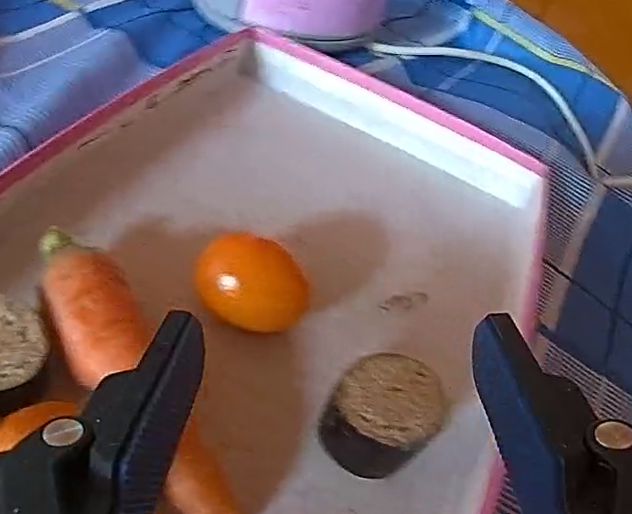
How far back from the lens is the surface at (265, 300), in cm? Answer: around 18.4 cm
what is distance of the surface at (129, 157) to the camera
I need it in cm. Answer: around 23.9 cm
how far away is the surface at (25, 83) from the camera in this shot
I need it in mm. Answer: around 265 mm
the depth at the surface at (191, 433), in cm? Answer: around 14.9 cm
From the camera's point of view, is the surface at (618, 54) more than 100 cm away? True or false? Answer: false
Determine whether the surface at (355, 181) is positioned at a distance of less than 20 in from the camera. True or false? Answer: true
